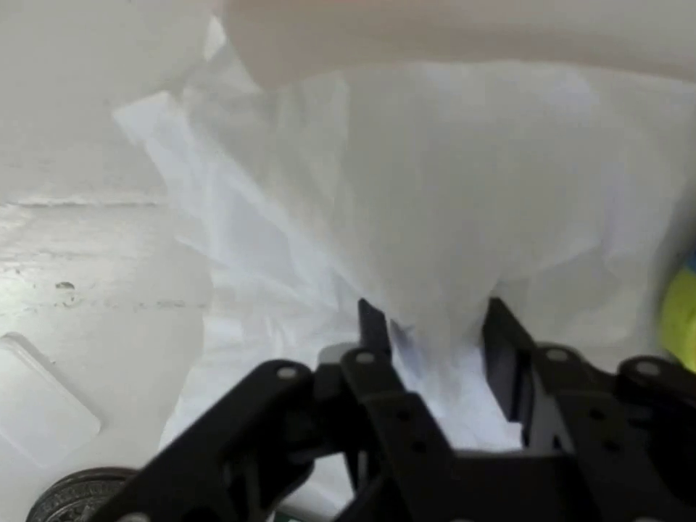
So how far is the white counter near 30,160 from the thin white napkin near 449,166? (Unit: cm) 13.5 cm
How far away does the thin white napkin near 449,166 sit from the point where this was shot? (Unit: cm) 16.7 cm
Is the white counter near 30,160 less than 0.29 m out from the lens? yes
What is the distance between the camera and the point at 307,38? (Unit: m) 0.155 m
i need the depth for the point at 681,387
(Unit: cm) 11.4 cm
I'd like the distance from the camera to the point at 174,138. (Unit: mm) 165 mm
